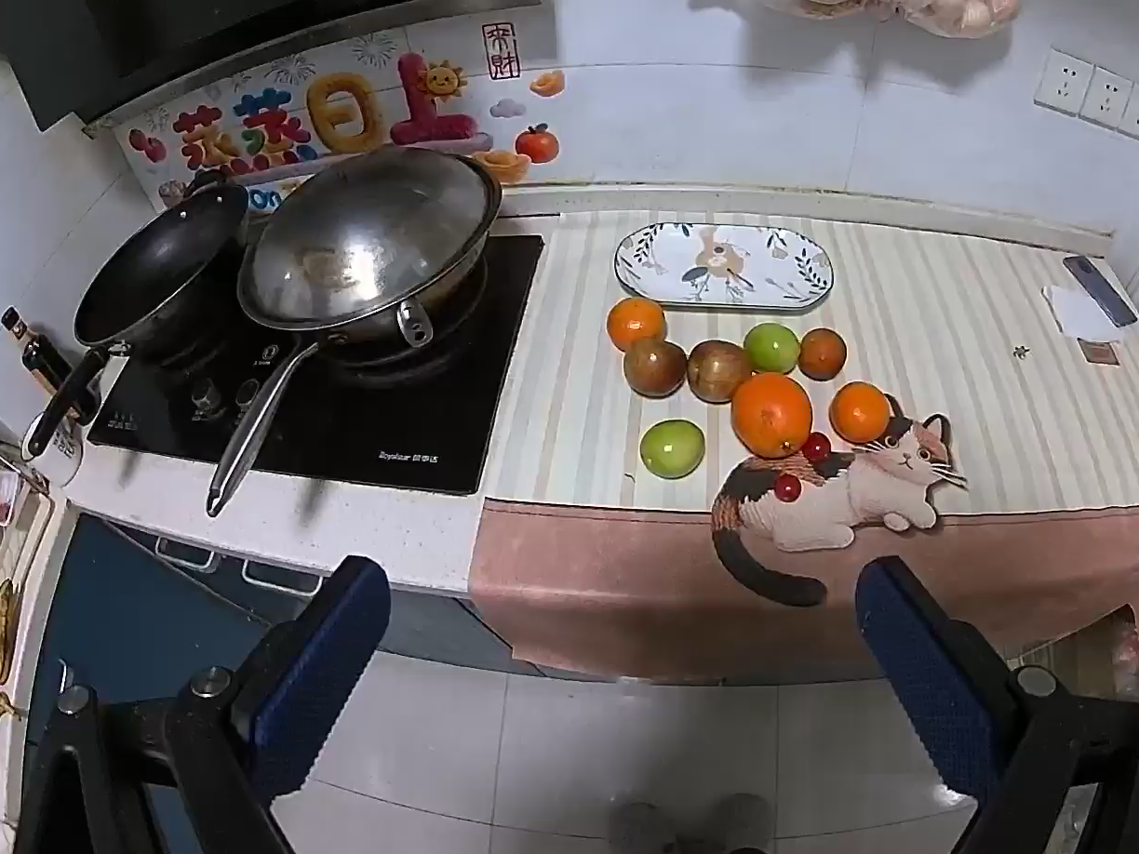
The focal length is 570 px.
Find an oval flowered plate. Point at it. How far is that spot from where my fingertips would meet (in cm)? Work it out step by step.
Where the fingertips would meet: pixel (624, 543), depth ≈ 13.1 cm
Oval flowered plate: pixel (675, 263), depth ≈ 71.5 cm
Forward = object depth - fingertip depth = 71.5 - 13.1 = 58.4 cm
Right of the fingertips ≈ 6.3 cm
Down from the fingertips ≈ -20.4 cm
Straight-line distance = sqrt(forward^2 + right^2 + down^2) = sqrt(58.4^2 + 6.3^2 + (-20.4)^2) = 62.2 cm
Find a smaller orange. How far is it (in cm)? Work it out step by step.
Location: (634, 318)
Edges: (607, 331), (662, 312)
Size in the image = sqrt((662 - 607)^2 + (331 - 312)^2) = 58 px
True size ≈ 6.4 cm
Depth = focal length * true size / size in the image = 570 * 6.4 / 58 = 62.9 cm
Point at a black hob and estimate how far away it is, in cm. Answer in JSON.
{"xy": [411, 422], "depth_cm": 58.6}
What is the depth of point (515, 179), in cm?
77.2
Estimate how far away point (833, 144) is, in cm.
69.1
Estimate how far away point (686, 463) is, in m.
0.529
